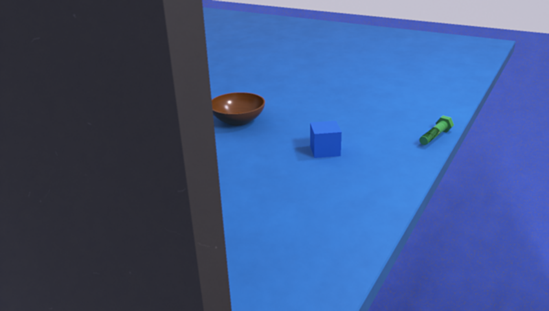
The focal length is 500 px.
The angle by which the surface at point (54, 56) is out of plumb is 0 deg.
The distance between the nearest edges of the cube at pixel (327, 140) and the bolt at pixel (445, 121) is 0.131 m.
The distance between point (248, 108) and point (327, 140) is 0.222 m.
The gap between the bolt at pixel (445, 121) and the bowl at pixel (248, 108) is 0.273 m.
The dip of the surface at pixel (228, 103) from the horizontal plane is 52 deg.
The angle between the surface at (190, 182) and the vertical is 0 deg.
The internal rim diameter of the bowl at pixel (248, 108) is 0.097 m.
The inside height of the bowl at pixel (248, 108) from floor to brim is 0.031 m.
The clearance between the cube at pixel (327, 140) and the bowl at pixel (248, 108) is 0.114 m.
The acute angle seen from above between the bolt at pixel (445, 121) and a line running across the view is 49 deg.
